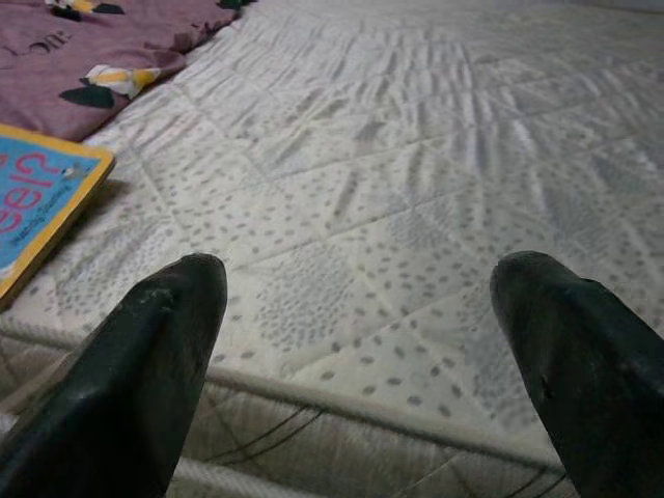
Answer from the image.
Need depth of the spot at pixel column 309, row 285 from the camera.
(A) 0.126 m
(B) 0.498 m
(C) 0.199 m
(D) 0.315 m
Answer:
(D) 0.315 m
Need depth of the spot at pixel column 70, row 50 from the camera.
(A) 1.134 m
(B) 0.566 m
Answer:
(B) 0.566 m
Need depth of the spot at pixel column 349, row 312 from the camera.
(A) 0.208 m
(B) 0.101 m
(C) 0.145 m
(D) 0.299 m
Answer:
(D) 0.299 m
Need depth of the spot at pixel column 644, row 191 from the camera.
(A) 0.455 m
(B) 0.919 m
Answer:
(A) 0.455 m
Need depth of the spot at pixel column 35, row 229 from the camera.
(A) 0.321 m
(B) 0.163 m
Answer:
(A) 0.321 m
